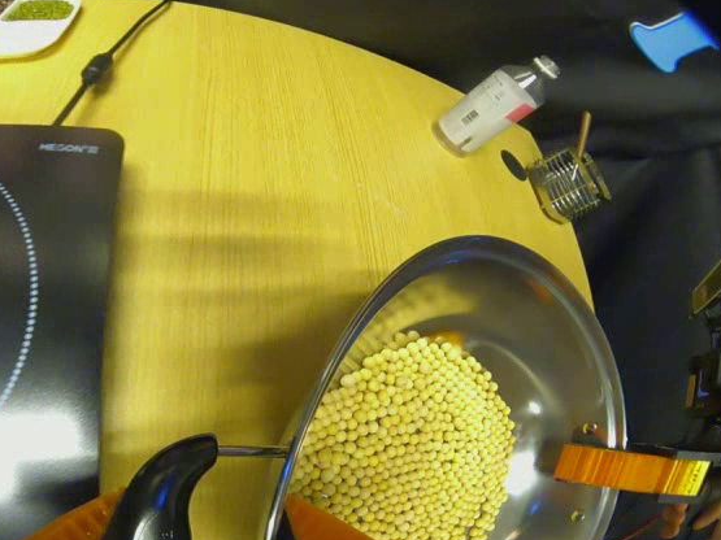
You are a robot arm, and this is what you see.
Question: Which is the more distant of point (318, 30) and point (526, 244)?
Answer: It's point (526, 244).

Question: Which is the more distant of point (37, 114) and point (474, 370)?
Answer: It's point (474, 370).

Question: What's the distance between point (474, 370) and point (318, 30)?
Answer: Roughly 17.1 in in a straight line.

Question: What is the distance between the camera and point (122, 51)?
Answer: Approximately 10.6 in.

